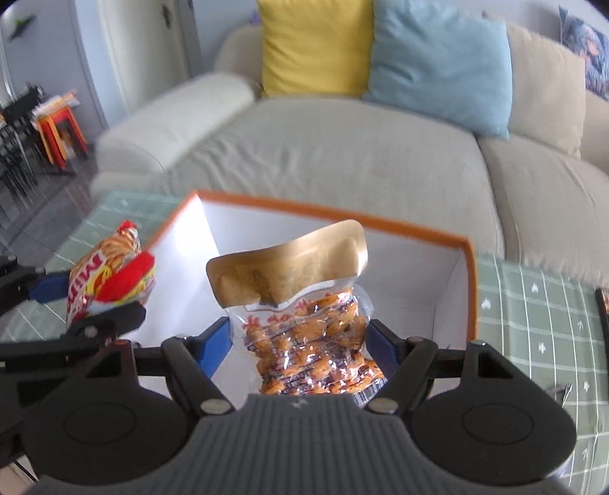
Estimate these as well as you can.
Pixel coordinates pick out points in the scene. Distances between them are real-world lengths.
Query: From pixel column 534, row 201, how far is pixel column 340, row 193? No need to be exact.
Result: ~0.41 m
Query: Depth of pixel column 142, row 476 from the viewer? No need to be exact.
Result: ~0.03 m
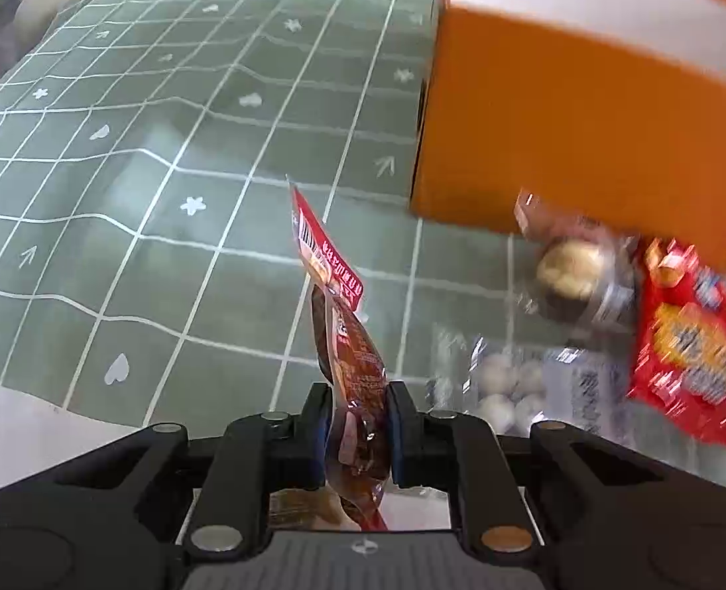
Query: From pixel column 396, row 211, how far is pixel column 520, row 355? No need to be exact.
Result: ~0.10 m
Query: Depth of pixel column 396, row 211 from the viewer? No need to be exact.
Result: ~0.25 m
